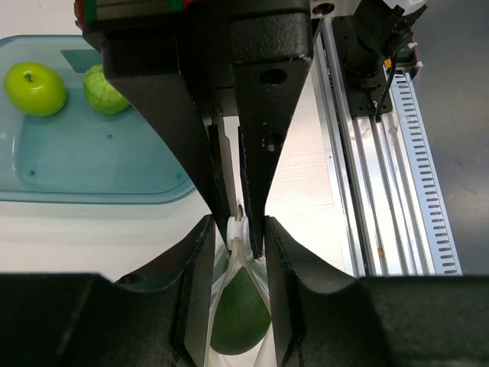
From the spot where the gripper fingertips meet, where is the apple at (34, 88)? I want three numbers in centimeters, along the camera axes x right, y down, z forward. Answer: (-30.8, -16.3, 28.4)
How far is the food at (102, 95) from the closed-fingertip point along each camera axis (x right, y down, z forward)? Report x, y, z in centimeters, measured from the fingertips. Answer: (-20.7, -15.1, 28.2)
